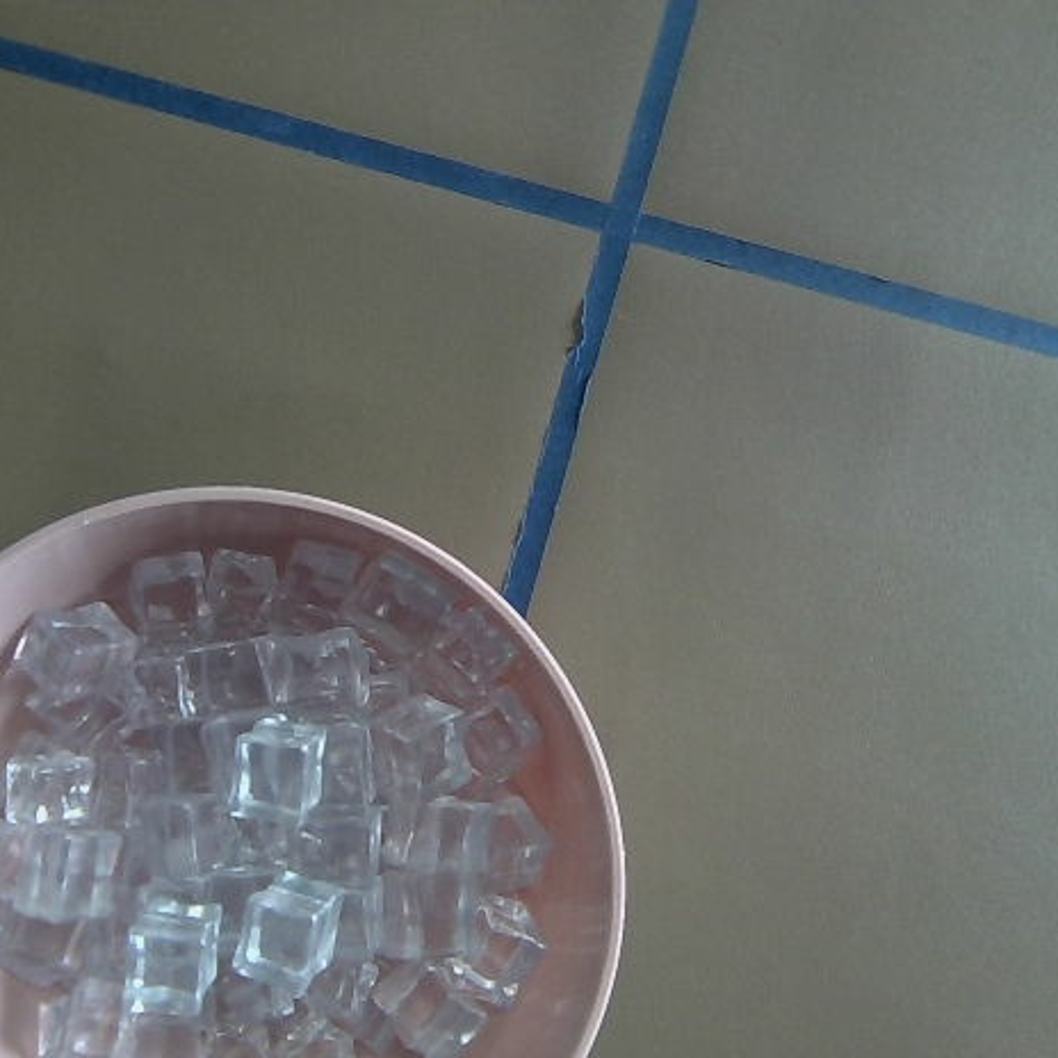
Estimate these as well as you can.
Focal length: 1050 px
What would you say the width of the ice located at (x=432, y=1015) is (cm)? The ice located at (x=432, y=1015): about 3.1 centimetres.
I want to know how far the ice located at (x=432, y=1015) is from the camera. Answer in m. 0.312 metres from the camera.
